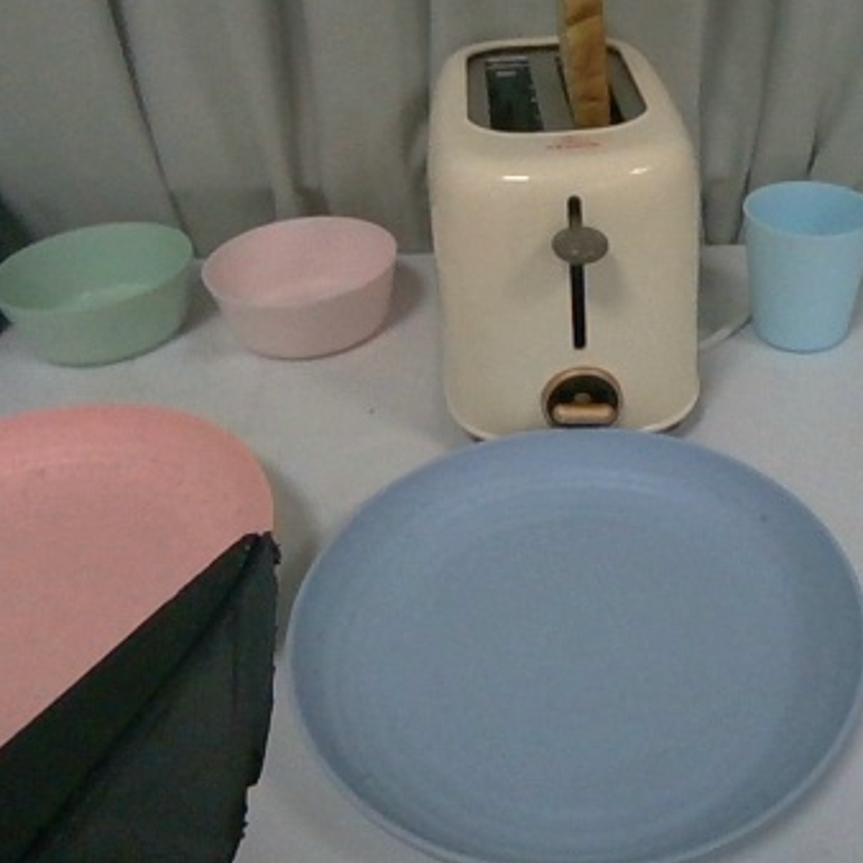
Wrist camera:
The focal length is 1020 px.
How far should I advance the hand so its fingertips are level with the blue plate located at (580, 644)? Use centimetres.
Approximately 21 centimetres.
